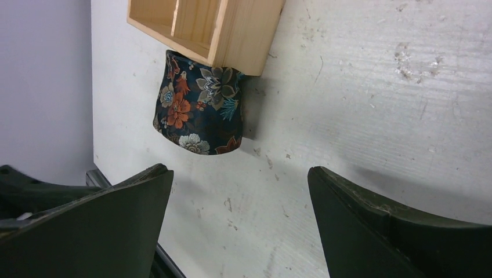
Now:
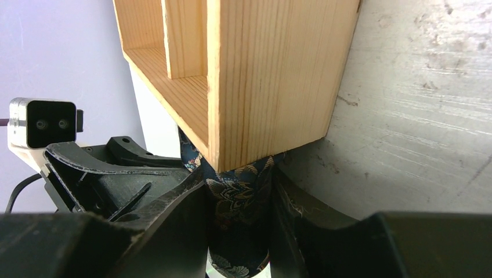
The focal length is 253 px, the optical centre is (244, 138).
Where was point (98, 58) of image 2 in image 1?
[59, 33]
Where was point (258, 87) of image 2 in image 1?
[236, 31]
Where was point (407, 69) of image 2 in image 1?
[296, 38]
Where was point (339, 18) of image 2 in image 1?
[272, 13]
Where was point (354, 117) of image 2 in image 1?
[275, 63]
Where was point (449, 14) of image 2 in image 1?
[309, 17]
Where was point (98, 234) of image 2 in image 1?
on the gripper
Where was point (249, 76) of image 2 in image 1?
[234, 24]
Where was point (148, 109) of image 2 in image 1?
[107, 86]
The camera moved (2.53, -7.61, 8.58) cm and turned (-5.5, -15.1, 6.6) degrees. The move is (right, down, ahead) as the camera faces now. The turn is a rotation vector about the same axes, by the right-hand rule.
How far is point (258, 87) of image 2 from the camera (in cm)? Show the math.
Match in image 1: (236, 31)
Lens distortion: small
Corrected for the turn = (236, 31) rotated by (5.5, 15.1, -6.6) degrees = (290, -4)
Shift in y = -4 − 87 = -91 px
Pixels from centre = -4 − 138 = -142 px
Depth = (focal length × move down − pixels from centre × move ahead) / shift = (253 × (-7.61) − (-142) × 8.58) / (-91) = (-1925.33 − (-1218.36)) / (-91) = -706.97 / (-91) = 7.8 cm
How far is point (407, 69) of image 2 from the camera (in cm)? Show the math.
Match in image 1: (296, 38)
Lens distortion: small
Corrected for the turn = (296, 38) rotated by (5.5, 15.1, -6.6) degrees = (360, -13)
Shift in y = -13 − 69 = -82 px
Pixels from centre = -13 − 138 = -151 px
Depth = (focal length × move down − pixels from centre × move ahead) / shift = (253 × (-7.61) − (-151) × 8.58) / (-82) = (-1925.33 − (-1295.58)) / (-82) = -629.75 / (-82) = 7.7 cm
